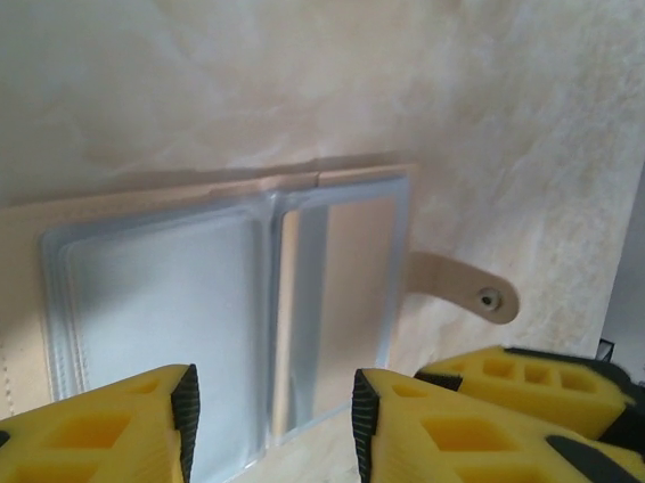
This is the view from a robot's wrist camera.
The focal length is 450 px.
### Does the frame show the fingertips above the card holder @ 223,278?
No.

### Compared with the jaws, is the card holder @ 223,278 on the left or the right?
Left, I think.

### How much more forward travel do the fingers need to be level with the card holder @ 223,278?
0.05 m or so.

